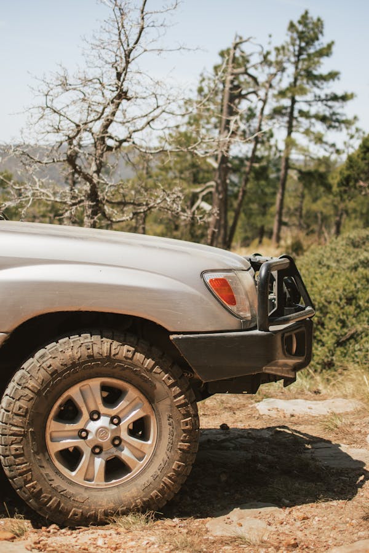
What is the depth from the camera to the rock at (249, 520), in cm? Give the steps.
Edge pixels: (208, 519), (281, 519)
Real span across the view ~ 37.7 cm
Span in pixels = 281 - 208 = 73 px
Focal length ~ 580 px
Depth = focal length * real span / span in pixels = 580 * 37.7 / 73 = 299.5 cm
